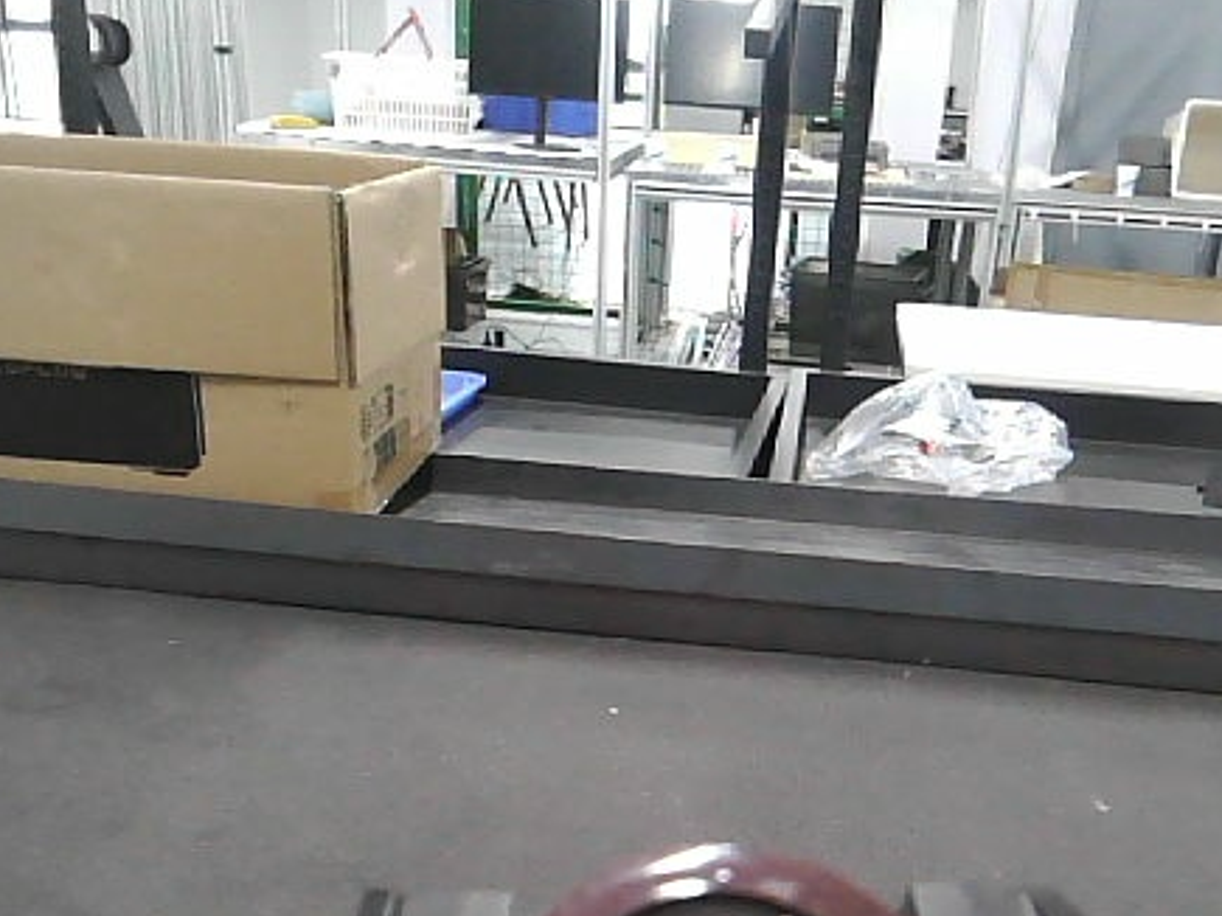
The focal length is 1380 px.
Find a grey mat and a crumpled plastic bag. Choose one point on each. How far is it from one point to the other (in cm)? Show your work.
Grey mat: pixel (147, 827), depth ≈ 74.4 cm
Crumpled plastic bag: pixel (948, 434), depth ≈ 167.4 cm
Offset across the image ≈ 67.8 cm
Depth offset = 167.4 − 74.4 = 93.0 cm
Straight-line distance = √(offset across the image² + depth offset²) = √(67.8² + 93.0²) = 115.1 cm
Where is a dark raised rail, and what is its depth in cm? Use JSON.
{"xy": [709, 560], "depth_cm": 96.5}
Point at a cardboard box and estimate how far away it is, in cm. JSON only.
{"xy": [119, 307], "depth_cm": 97.2}
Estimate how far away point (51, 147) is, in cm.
115.7
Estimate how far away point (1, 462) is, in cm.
103.0
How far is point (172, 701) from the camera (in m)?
0.877
